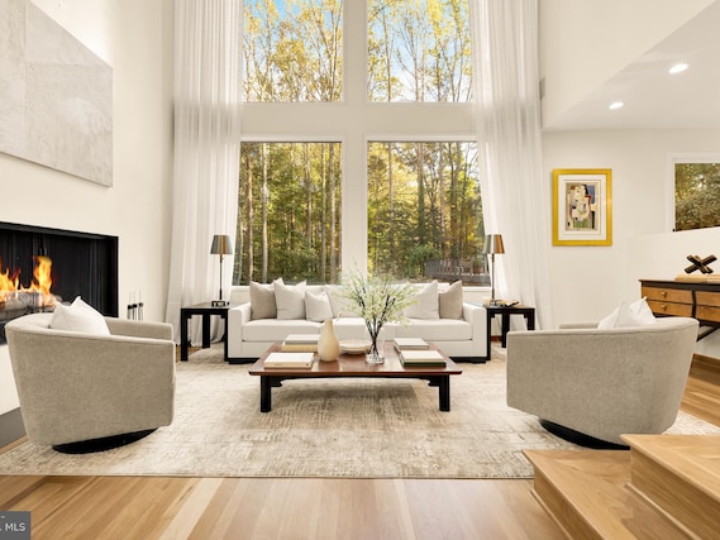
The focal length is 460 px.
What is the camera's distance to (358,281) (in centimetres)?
360

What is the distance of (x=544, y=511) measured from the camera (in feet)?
6.08

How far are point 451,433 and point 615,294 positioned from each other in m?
4.12

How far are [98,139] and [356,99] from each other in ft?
10.0

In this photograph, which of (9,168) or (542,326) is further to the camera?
(542,326)

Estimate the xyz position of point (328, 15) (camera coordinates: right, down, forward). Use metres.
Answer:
(-0.40, -3.23, 5.84)

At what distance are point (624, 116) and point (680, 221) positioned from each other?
1565 mm

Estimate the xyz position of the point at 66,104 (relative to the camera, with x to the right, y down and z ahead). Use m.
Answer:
(-2.22, -1.25, 3.43)

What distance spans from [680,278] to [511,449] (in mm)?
2828

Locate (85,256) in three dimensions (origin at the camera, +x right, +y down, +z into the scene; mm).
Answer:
(-2352, -119, 3888)

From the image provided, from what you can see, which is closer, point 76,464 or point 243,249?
point 76,464

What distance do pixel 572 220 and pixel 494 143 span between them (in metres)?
1.36

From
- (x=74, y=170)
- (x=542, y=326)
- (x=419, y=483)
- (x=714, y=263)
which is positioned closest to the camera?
(x=419, y=483)

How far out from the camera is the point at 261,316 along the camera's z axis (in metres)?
4.68

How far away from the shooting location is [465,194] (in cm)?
586

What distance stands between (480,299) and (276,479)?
4.08 m

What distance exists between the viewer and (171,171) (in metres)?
5.52

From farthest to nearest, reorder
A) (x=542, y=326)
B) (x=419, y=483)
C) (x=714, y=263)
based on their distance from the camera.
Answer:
1. (x=542, y=326)
2. (x=714, y=263)
3. (x=419, y=483)

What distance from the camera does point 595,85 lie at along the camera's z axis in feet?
14.2

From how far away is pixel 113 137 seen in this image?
13.6 feet

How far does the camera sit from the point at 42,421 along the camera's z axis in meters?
2.17

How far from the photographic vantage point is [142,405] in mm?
2342
